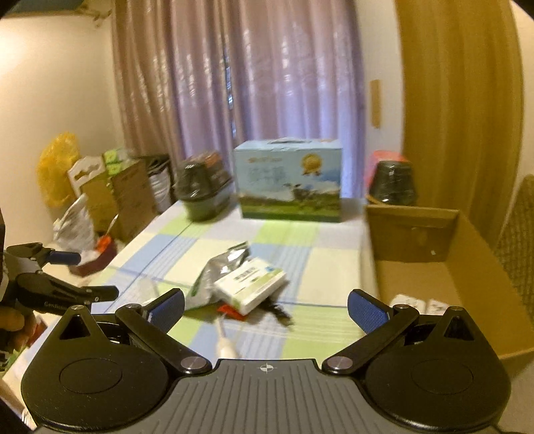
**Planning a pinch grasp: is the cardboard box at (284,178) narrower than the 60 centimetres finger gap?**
yes

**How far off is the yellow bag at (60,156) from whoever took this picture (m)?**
1.138 metres

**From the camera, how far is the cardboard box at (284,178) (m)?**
0.624 metres

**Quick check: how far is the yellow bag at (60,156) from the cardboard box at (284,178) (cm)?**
148.8 centimetres

